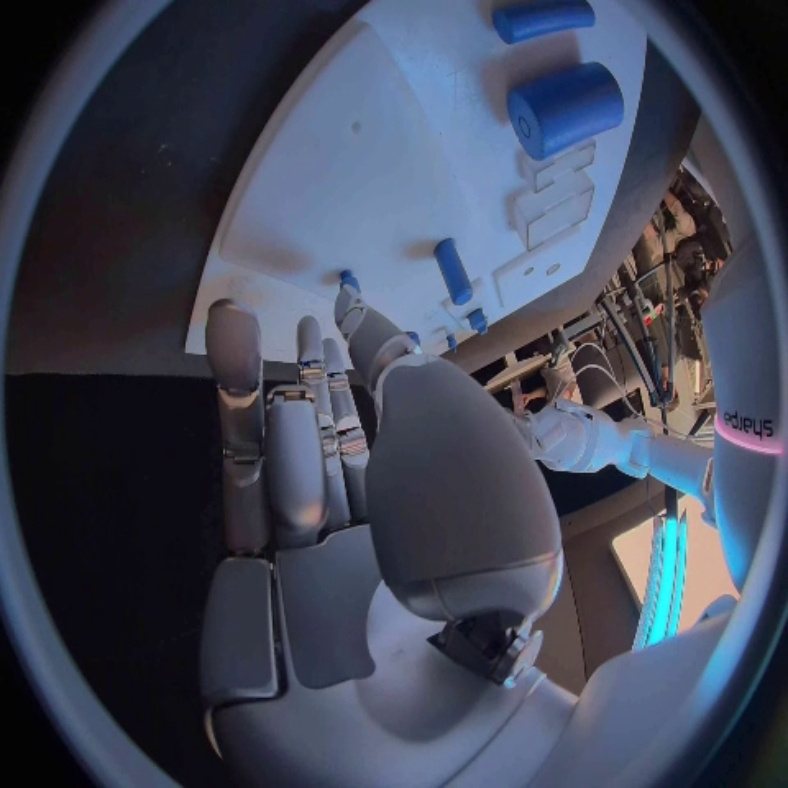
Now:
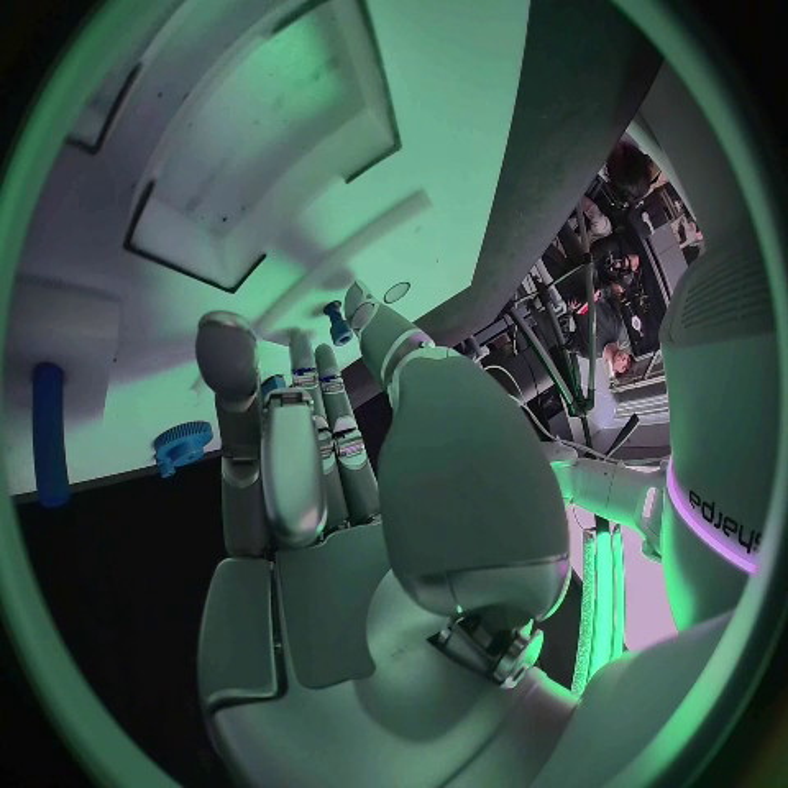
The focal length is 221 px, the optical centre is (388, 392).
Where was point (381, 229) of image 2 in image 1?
[561, 237]
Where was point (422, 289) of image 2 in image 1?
[559, 271]
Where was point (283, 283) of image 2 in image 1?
[519, 253]
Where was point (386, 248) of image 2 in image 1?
[559, 246]
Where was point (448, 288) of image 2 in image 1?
[570, 273]
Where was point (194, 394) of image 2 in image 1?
[438, 307]
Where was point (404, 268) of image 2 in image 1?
[559, 257]
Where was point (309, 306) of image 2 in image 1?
[523, 267]
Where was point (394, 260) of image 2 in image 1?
[559, 252]
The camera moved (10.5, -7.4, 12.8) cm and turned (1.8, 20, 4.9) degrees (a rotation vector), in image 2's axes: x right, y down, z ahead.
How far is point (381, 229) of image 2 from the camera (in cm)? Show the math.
In image 1: (561, 237)
Lens distortion: too large to triangulate
Estimated depth: about 9.5 cm
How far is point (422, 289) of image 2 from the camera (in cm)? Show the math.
In image 1: (559, 271)
Lens distortion: too large to triangulate
Estimated depth: about 18.7 cm
